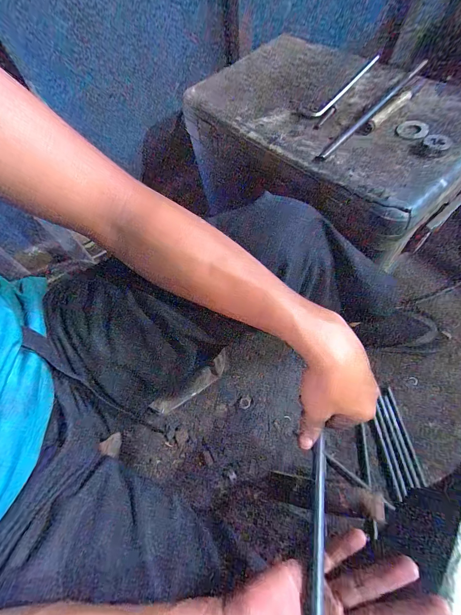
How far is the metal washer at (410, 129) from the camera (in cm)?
43.2
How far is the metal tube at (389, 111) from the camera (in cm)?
44.5
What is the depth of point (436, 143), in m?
0.403
